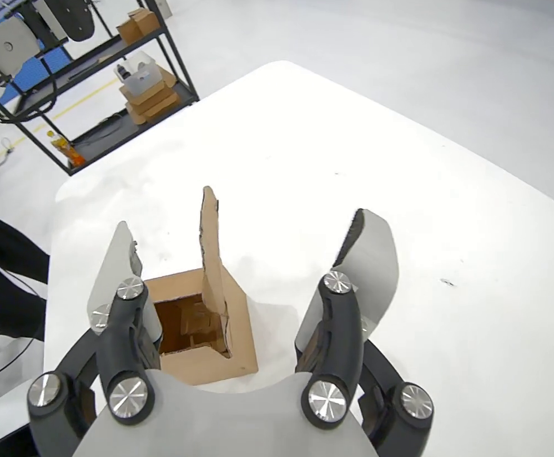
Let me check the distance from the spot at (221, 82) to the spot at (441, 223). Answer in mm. 2100 mm
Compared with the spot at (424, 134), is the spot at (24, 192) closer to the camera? nope
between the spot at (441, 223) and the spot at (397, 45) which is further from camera the spot at (397, 45)
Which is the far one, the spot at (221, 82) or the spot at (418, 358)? the spot at (221, 82)
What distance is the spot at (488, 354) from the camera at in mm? 231 mm
